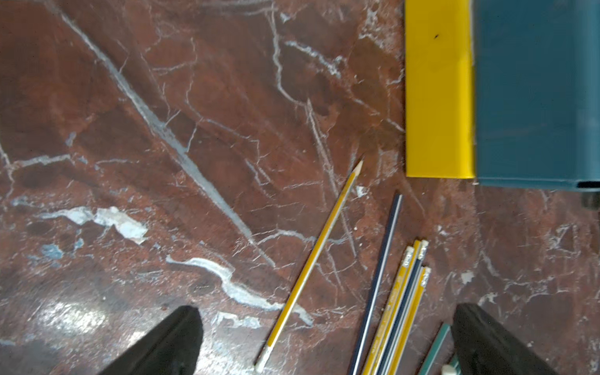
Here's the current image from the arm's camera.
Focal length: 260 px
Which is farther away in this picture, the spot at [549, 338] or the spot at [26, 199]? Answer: Of the two, the spot at [549, 338] and the spot at [26, 199], the farther is the spot at [549, 338].
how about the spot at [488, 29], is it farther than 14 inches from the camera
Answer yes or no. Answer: no
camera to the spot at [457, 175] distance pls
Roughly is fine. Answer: The distance between the lens and the spot at [457, 175] is 8 inches.
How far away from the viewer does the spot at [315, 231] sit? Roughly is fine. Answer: Looking through the camera, the spot at [315, 231] is about 9 inches away.
